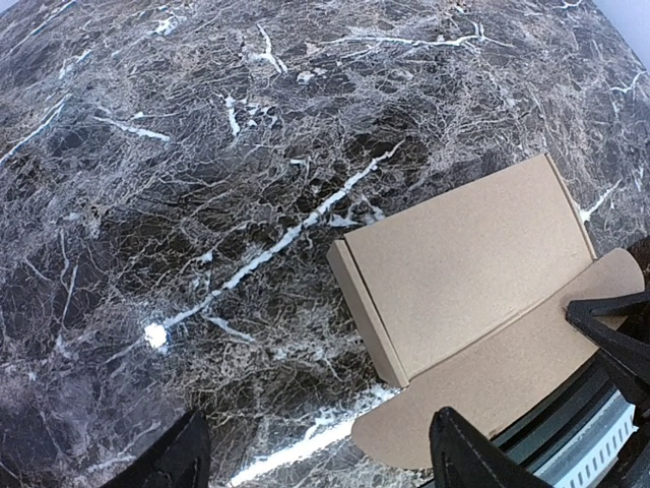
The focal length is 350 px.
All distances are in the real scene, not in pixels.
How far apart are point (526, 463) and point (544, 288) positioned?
0.15m

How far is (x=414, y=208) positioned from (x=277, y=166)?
0.355ft

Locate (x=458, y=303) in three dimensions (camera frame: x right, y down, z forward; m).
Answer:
(0.081, 0.033, 0.186)

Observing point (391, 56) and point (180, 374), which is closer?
point (180, 374)

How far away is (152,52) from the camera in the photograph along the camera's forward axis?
0.881ft

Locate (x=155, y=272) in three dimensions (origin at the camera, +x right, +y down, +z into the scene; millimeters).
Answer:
(-112, 19, 226)

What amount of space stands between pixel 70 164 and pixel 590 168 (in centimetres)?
49.9

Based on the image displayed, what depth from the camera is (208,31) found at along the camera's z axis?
278 mm

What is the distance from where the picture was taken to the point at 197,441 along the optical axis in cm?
7.7

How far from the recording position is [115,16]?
10.97 inches

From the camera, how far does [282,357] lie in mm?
221

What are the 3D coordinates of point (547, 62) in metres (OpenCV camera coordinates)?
(0.277, -0.218, 0.313)

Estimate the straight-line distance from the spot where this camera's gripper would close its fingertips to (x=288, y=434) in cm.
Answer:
13.9

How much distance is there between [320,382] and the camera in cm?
21.9

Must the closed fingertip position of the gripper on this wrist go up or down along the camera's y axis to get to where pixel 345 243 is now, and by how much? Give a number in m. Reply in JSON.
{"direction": "up", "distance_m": 0.055}

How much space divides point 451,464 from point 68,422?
0.27 metres

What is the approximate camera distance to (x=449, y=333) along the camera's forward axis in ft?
0.60

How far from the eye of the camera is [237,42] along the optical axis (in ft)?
0.91

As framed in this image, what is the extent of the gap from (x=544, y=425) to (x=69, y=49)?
22.88 inches

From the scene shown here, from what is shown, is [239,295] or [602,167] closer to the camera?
[239,295]

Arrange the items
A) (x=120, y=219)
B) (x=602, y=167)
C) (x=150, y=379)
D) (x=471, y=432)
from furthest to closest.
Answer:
(x=602, y=167), (x=120, y=219), (x=150, y=379), (x=471, y=432)

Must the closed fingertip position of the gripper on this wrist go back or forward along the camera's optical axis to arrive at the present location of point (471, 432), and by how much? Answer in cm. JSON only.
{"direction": "back", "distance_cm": 2.1}

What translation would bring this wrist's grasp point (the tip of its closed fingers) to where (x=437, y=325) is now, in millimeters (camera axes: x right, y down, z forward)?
(65, -9, 90)

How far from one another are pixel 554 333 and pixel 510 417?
0.204 feet

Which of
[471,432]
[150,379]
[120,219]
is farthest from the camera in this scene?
[120,219]

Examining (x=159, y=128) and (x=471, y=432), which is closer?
(x=471, y=432)

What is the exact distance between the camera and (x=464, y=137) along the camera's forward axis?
0.27m
